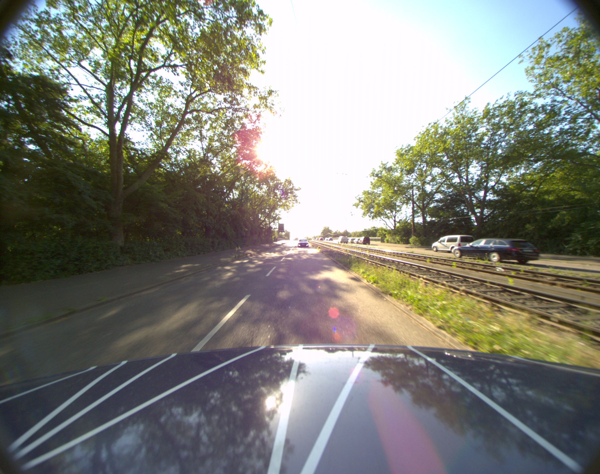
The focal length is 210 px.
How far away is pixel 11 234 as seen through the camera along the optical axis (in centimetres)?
764

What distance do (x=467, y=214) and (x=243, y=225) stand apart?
2959 cm

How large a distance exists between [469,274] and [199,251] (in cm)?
1962

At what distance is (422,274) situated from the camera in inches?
368

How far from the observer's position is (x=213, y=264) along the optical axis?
44.5 feet

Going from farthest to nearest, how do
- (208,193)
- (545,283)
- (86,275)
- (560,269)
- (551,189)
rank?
1. (551,189)
2. (208,193)
3. (560,269)
4. (86,275)
5. (545,283)

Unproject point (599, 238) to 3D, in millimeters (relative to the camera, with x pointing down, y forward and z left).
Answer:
(-35, 14637, -20707)

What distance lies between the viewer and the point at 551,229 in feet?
56.7

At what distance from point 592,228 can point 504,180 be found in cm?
1432

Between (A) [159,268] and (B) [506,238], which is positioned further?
(B) [506,238]

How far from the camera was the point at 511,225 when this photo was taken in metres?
22.3

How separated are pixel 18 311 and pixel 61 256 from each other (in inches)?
176

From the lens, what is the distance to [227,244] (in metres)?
26.7

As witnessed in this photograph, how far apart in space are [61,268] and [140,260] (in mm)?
3746

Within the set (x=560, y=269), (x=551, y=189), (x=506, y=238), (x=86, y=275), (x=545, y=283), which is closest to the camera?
(x=545, y=283)

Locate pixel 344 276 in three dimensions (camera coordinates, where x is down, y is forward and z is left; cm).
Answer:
(160, 906, -184)

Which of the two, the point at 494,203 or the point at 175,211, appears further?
the point at 494,203

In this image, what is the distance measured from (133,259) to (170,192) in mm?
4899

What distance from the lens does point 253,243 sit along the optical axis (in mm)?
39976

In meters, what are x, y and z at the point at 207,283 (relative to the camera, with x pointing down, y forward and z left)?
(1.76, 8.34, 3.70)

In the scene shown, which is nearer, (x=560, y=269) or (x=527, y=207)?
(x=560, y=269)

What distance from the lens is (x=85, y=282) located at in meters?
8.16

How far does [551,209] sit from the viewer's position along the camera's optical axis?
63.4ft
